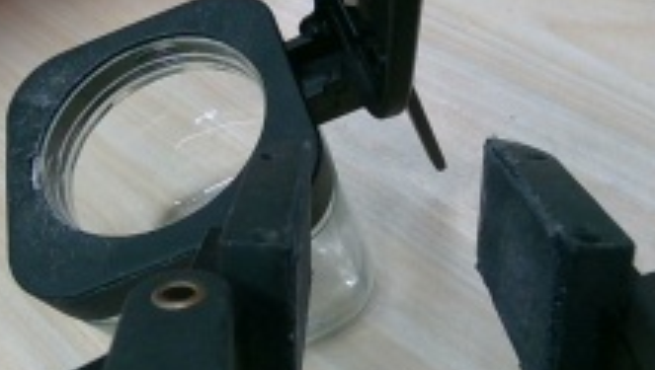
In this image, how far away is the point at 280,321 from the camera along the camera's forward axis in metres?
0.076

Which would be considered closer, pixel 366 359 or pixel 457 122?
pixel 366 359

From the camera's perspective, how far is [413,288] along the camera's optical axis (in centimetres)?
20.6

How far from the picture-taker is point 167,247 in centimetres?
12.5

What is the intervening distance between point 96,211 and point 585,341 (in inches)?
8.20

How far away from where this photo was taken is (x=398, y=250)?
0.214m

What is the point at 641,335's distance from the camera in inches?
2.67

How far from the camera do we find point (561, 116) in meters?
0.224

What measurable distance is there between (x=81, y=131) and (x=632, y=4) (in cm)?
20.3

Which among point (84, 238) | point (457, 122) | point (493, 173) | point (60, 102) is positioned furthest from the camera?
point (457, 122)

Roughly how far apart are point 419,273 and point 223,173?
0.274 feet

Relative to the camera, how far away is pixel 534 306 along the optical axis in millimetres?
81

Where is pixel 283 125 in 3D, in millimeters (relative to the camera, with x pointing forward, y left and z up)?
(136, 9, 13)

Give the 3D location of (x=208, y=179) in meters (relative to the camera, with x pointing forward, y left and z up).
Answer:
(0.244, 0.044, 0.002)

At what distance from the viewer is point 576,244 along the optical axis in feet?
0.240

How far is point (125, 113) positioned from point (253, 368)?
21.2 centimetres

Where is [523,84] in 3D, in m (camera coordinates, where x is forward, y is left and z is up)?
(0.234, -0.072, 0.037)

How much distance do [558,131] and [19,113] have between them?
0.554 feet

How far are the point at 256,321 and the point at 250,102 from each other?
0.620ft

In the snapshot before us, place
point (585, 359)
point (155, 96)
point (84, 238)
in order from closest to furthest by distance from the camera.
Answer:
point (585, 359), point (84, 238), point (155, 96)

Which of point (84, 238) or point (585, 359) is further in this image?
point (84, 238)

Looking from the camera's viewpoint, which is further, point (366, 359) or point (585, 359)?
point (366, 359)

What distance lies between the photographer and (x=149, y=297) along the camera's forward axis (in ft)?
0.232
